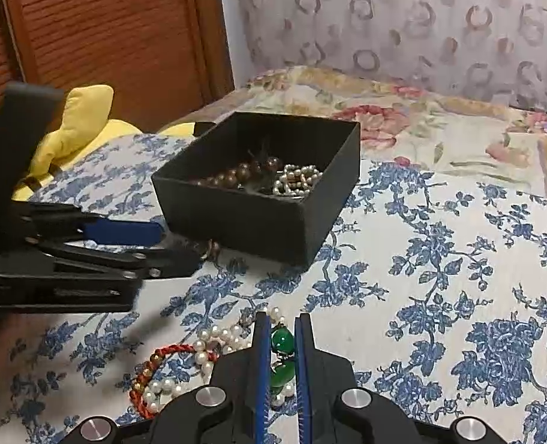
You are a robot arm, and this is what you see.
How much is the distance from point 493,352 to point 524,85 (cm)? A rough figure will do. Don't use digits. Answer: two hundred two centimetres
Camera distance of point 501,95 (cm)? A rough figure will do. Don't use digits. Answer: one hundred sixty-seven centimetres
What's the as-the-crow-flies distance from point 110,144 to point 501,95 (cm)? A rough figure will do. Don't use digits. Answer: one hundred ninety-nine centimetres
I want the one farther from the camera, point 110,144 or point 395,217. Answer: point 110,144
